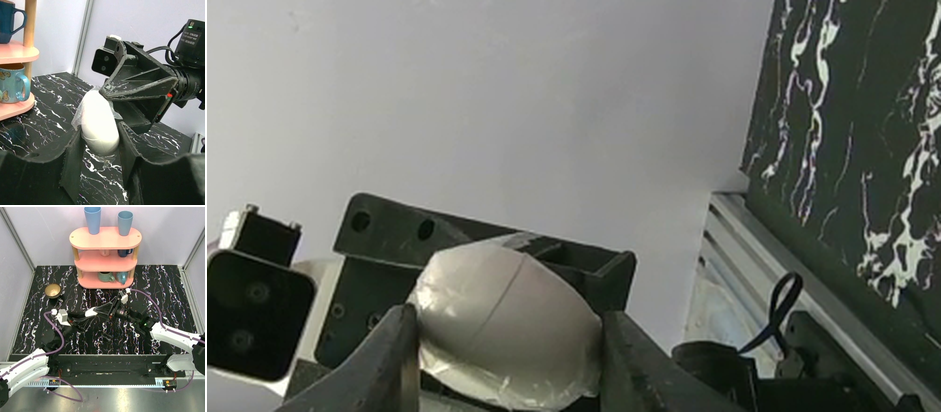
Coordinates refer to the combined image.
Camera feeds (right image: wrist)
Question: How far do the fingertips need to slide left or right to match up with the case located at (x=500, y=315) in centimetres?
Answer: It comes to 0.3cm to the left.

